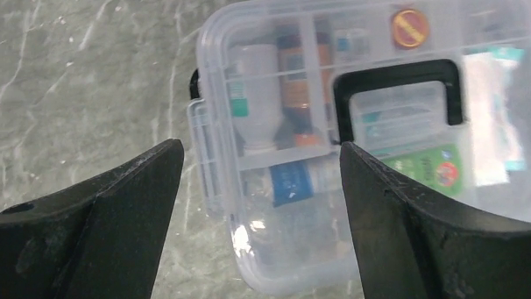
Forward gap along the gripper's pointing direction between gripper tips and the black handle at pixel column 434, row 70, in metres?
0.062 metres
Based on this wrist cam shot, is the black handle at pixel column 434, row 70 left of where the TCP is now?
no
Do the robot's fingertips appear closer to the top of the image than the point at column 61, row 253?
yes
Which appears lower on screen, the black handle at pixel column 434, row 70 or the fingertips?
the fingertips
